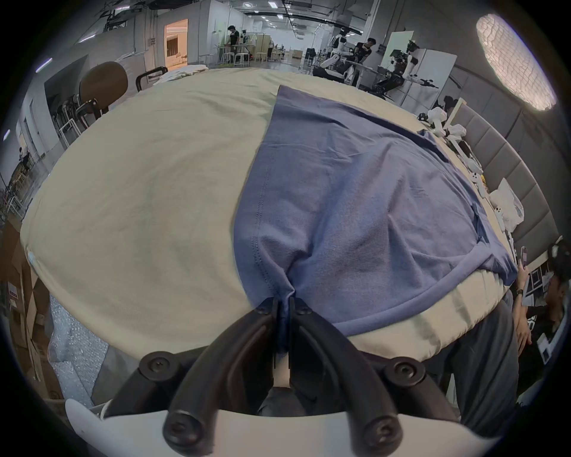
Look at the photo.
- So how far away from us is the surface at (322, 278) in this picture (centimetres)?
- 14 cm
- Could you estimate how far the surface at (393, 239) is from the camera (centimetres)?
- 18 cm
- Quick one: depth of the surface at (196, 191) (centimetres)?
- 15 cm
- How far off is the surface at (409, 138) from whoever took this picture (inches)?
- 13 in
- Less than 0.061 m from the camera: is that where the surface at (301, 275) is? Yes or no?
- no
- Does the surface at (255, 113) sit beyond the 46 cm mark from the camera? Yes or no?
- no
